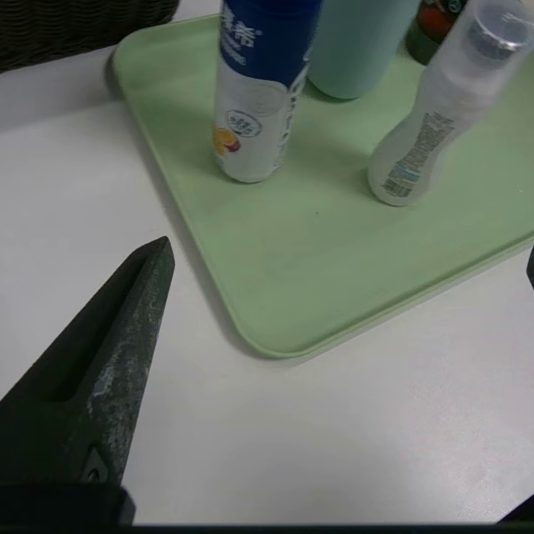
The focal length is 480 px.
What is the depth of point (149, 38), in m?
0.355
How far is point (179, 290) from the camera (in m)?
0.301
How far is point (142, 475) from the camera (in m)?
0.258
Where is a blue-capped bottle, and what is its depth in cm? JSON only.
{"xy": [268, 27], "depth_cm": 21.5}
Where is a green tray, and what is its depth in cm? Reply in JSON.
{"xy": [324, 258], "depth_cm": 32.8}
